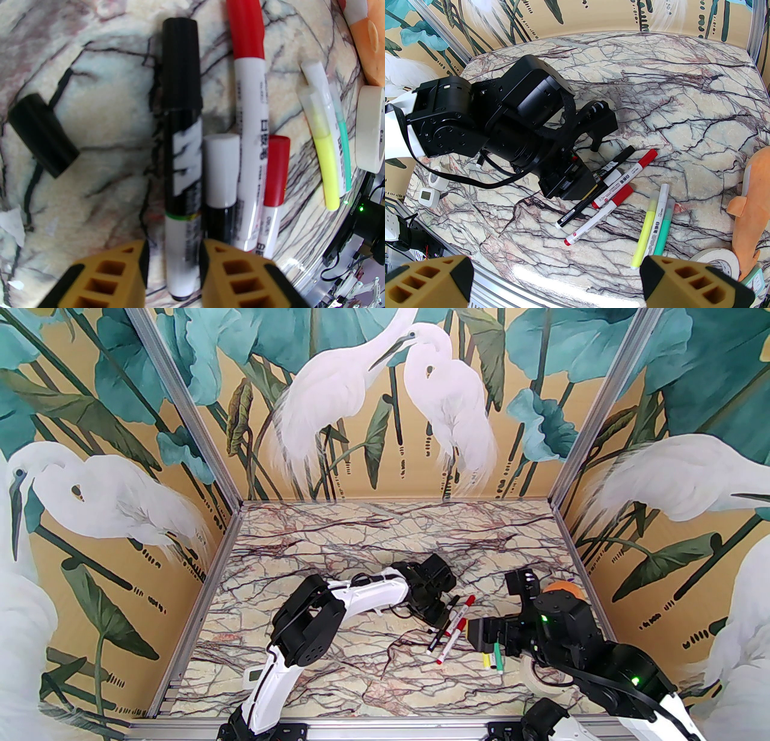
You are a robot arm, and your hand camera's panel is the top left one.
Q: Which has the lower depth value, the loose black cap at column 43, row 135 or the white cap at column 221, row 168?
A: I'd say the loose black cap.
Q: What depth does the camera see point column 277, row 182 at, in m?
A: Roughly 0.094 m from the viewpoint.
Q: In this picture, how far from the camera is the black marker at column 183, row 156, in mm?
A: 74 mm from the camera.
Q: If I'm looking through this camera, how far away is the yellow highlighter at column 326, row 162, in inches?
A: The camera is 4.7 in from the yellow highlighter at column 326, row 162.
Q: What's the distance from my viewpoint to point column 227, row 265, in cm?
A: Point column 227, row 265 sits about 6.9 cm away.
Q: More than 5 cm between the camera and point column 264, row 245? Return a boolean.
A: True
